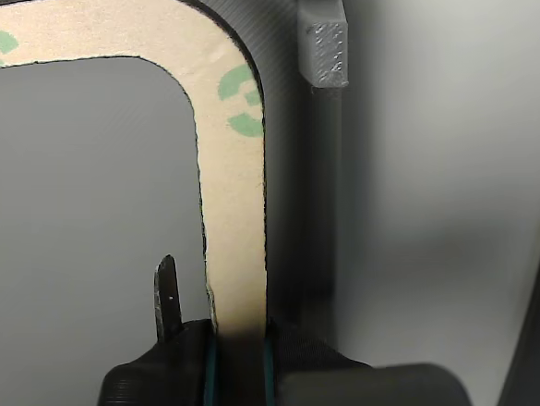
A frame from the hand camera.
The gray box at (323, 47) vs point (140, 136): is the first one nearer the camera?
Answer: Yes.
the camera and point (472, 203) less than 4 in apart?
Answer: No.
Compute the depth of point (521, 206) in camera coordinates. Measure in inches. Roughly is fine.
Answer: Around 8 in.
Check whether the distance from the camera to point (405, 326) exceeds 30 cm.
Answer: No.
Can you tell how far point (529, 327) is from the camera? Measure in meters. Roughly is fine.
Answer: Around 0.23 m.
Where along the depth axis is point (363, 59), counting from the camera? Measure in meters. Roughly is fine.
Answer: Around 0.18 m.
